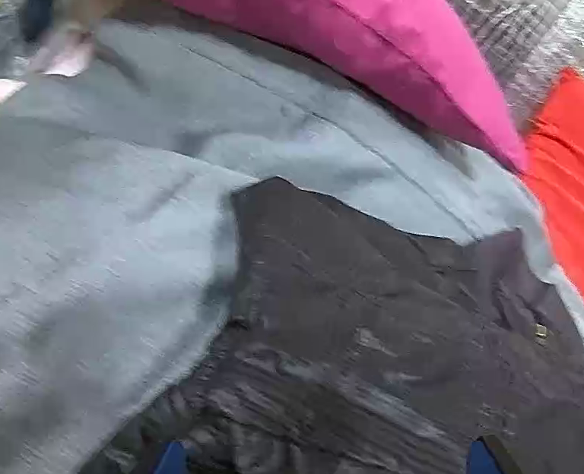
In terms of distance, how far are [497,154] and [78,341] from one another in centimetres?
33.1

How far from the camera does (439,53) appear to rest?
1.020 ft

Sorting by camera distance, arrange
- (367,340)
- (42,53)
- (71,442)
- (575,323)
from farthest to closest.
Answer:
1. (575,323)
2. (42,53)
3. (367,340)
4. (71,442)

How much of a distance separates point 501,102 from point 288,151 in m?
0.184

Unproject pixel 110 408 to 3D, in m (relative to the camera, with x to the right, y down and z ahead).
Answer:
(-0.067, 0.059, 0.152)

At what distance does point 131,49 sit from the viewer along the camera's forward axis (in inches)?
13.06

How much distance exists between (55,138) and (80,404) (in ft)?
0.602

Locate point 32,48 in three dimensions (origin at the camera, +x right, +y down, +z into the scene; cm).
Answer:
(-20.4, -15.8, 30.8)

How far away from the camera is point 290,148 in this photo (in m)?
0.346

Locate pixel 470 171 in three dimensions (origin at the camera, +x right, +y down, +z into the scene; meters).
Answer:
(0.163, -0.065, 0.410)

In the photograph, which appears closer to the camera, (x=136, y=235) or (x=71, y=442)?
(x=71, y=442)

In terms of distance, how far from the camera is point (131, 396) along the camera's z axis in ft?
0.535

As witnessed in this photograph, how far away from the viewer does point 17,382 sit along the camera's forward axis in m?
0.142

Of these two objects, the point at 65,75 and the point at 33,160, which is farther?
the point at 65,75

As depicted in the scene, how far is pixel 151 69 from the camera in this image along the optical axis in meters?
0.336

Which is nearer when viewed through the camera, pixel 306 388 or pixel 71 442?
pixel 71 442

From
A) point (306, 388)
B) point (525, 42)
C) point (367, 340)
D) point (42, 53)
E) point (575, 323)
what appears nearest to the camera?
point (306, 388)

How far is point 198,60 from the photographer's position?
0.341 m

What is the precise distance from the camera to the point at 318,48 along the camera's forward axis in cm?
32.1

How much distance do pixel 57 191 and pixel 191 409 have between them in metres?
0.151

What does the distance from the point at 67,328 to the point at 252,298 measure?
0.256ft

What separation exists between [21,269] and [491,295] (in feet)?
1.033

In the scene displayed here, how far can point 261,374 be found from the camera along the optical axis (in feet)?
0.543
